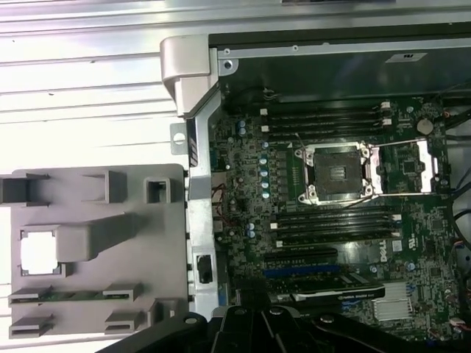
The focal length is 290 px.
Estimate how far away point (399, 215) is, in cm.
34.2
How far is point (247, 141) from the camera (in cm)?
36.0
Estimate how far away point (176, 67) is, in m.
0.210
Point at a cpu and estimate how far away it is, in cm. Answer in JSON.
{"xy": [38, 253], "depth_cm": 34.6}
